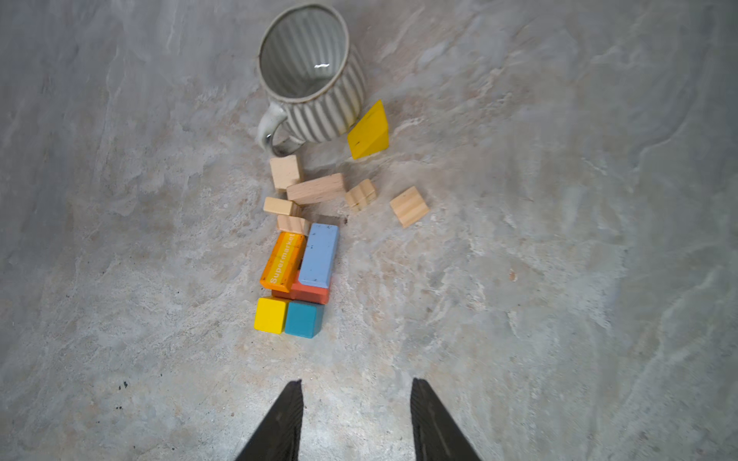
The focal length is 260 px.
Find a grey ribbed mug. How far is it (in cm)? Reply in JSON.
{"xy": [311, 75], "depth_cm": 27.0}
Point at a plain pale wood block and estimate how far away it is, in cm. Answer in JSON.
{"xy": [408, 205], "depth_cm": 26.1}
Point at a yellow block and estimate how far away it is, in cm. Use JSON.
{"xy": [370, 133], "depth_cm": 26.4}
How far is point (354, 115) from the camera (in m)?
0.254
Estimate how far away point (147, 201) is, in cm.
32.7
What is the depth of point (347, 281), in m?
0.281
